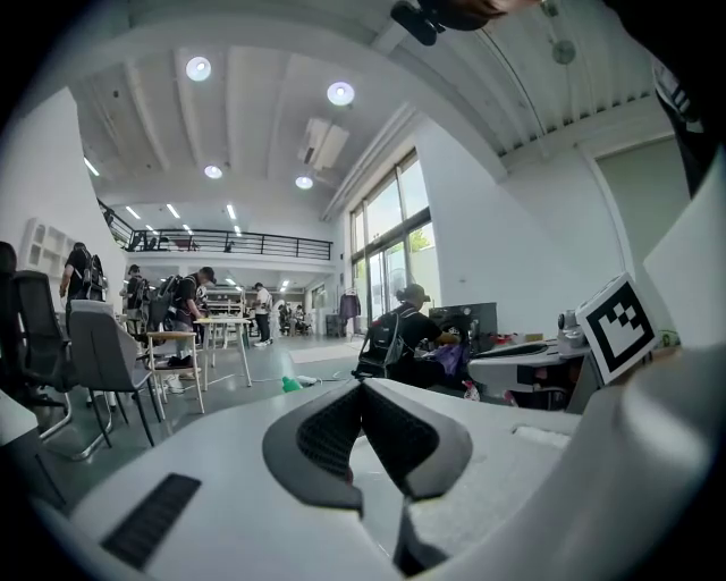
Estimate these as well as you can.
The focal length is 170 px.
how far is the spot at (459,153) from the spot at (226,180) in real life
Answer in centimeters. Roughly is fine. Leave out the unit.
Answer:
708
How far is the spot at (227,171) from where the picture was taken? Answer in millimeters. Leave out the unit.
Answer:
4414
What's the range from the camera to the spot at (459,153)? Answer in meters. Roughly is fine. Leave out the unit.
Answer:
2.04
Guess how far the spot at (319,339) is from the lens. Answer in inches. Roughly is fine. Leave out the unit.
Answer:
191
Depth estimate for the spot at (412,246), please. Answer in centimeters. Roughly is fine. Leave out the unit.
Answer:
347
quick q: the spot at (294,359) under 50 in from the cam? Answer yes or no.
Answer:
no
